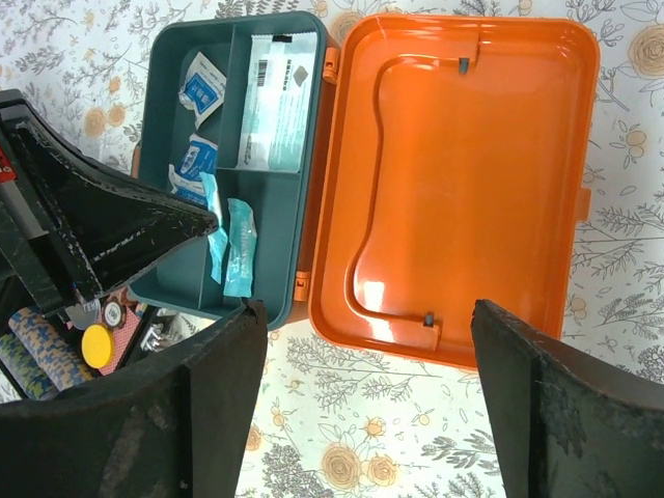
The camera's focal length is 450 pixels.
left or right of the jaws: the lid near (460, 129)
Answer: The lid near (460, 129)? right.
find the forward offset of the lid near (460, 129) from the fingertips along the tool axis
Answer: Approximately 6.9 inches.
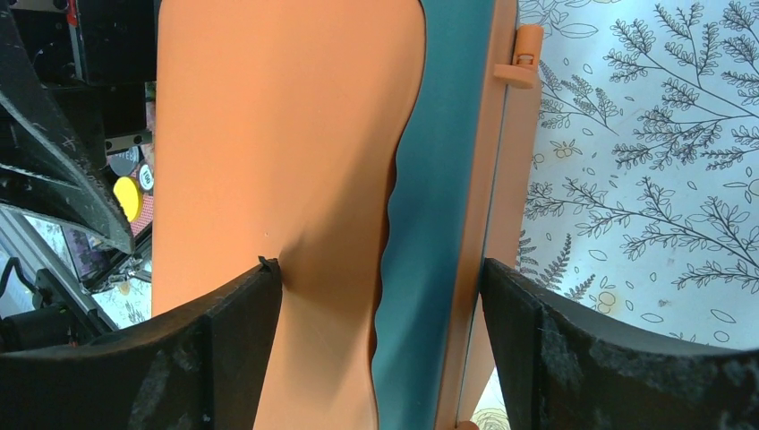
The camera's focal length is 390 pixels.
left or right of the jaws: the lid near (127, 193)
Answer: The lid near (127, 193)? left.
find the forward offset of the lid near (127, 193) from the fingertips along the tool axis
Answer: Approximately 8.1 inches.
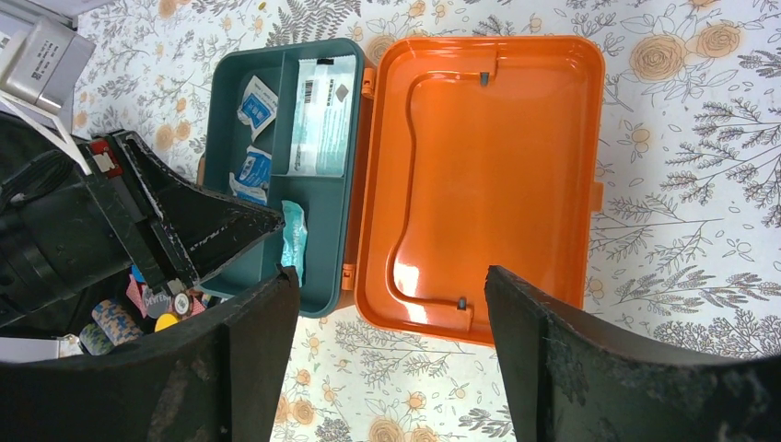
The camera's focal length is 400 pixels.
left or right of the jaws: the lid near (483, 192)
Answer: The lid near (483, 192)? right.
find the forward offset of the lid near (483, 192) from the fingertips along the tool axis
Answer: Approximately 5.1 inches.
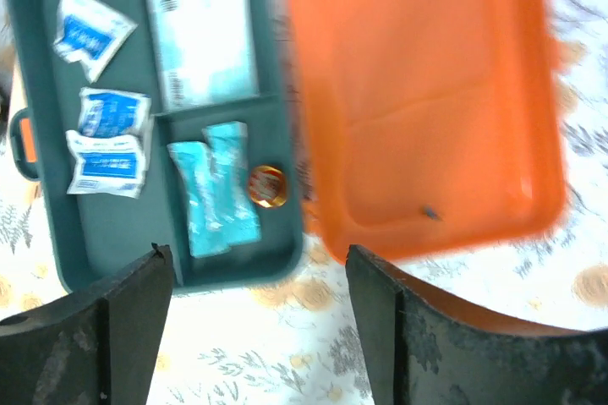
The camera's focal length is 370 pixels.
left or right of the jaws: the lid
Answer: The lid? right.
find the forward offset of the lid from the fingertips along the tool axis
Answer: Approximately 7.8 inches.
